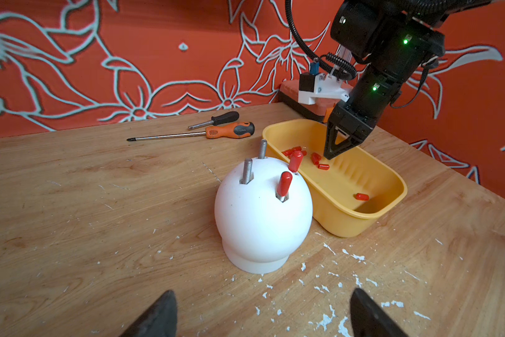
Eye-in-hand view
How far forward, along the gripper's axis, is the yellow tray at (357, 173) from the tips of the jaws? A rough figure will do.
About 0.31 m, forward only.
Left of the end effector or right of it, where's the yellow tray?
Hmm, right.
